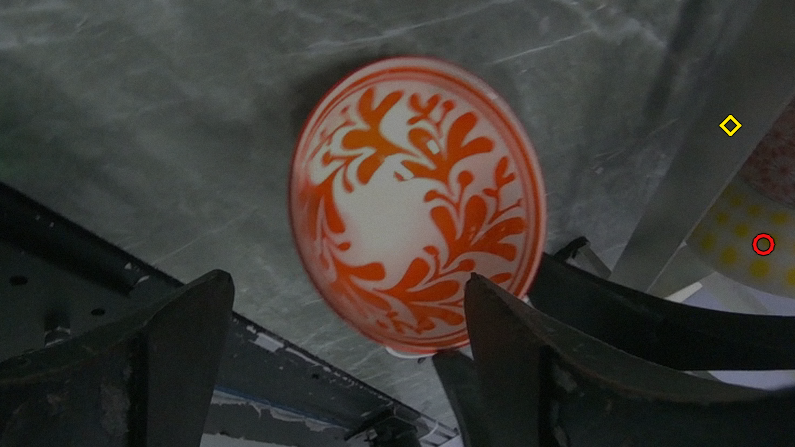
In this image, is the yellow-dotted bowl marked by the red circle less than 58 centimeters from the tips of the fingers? yep
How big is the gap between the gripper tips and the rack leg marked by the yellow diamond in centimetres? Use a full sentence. The Euclidean distance from the gripper fingertips to the rack leg marked by the yellow diamond is 19.9 centimeters.
